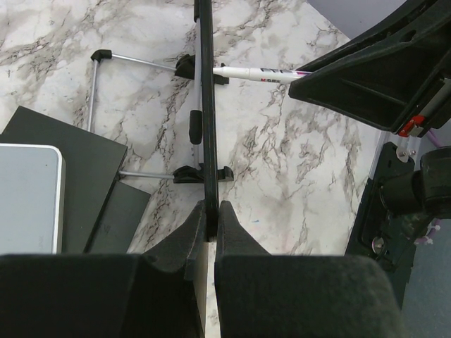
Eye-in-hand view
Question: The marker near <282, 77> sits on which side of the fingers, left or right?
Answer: Right.

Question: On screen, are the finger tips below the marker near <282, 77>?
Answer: Yes.

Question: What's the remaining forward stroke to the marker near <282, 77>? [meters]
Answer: 0.108 m.

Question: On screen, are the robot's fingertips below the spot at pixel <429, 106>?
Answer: Yes.

